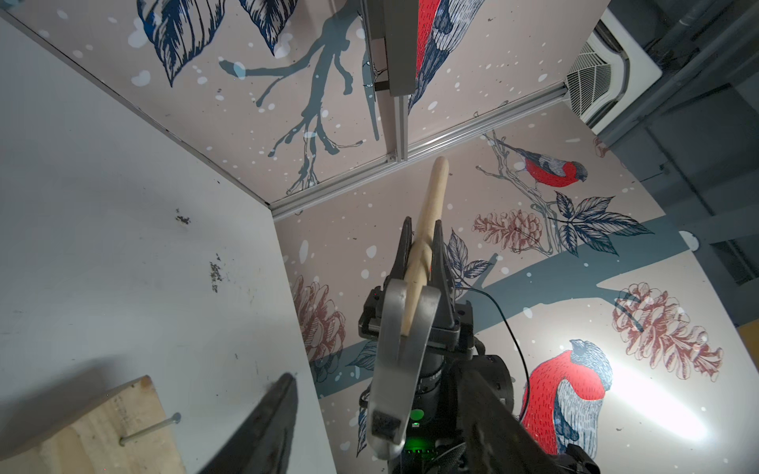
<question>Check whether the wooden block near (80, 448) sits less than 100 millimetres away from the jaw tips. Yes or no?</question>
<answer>No.</answer>
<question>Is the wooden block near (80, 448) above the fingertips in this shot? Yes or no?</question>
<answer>No.</answer>
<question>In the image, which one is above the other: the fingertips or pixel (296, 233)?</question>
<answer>Pixel (296, 233).</answer>
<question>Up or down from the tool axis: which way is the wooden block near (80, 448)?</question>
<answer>Down.</answer>
